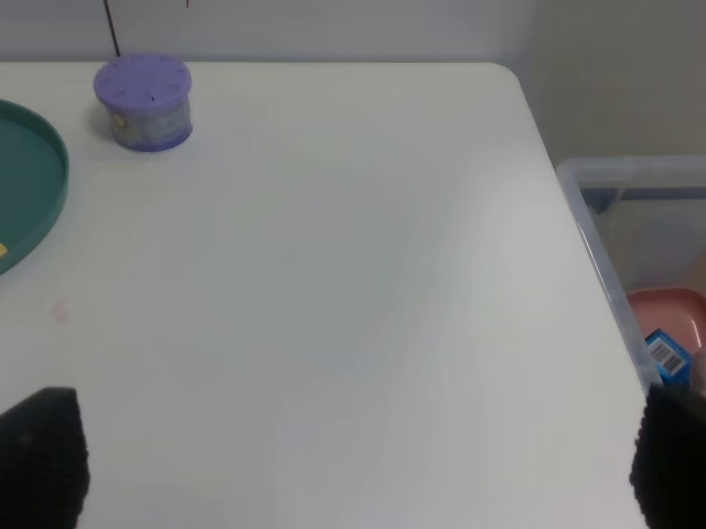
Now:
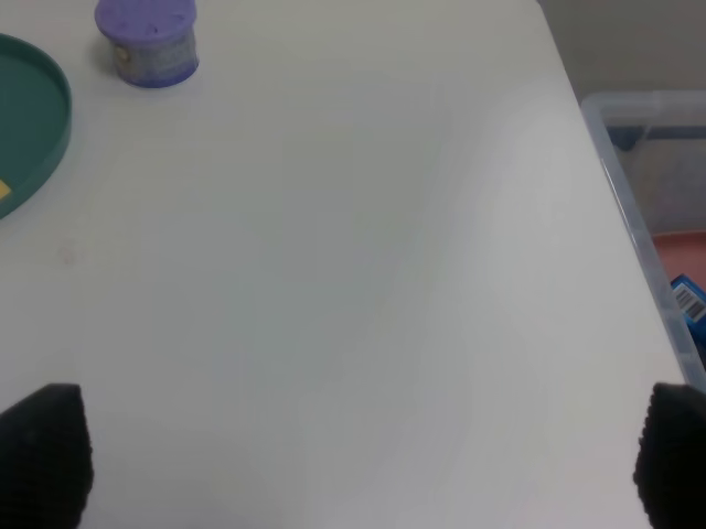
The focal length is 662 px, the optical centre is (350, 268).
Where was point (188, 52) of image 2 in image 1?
[182, 119]
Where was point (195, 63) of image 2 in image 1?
[189, 129]
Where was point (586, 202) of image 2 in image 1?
[563, 261]
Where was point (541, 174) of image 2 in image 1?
[519, 235]
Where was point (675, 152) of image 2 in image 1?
[648, 213]
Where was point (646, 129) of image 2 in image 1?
[620, 191]
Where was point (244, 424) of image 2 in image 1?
[233, 482]
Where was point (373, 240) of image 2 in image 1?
[360, 298]
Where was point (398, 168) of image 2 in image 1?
[384, 228]
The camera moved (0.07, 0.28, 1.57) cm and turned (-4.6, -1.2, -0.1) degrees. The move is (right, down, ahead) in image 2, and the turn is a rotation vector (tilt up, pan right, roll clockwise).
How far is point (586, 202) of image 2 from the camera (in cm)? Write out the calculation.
Same point in image 1: (563, 261)
Lens distortion: small
With the camera's turn undone = (563, 261) rotated by (4.6, 1.2, 0.1) degrees = (579, 208)
Shift in x = 579 - 586 = -7 px, too small to triangulate
Depth: about 47.9 cm
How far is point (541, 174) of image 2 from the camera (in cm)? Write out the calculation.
Same point in image 1: (519, 235)
Lens distortion: small
With the camera's turn undone = (519, 235) rotated by (4.6, 1.2, 0.1) degrees = (535, 181)
Shift in y = 181 - 174 = 7 px, too small to triangulate
Depth: about 49.4 cm
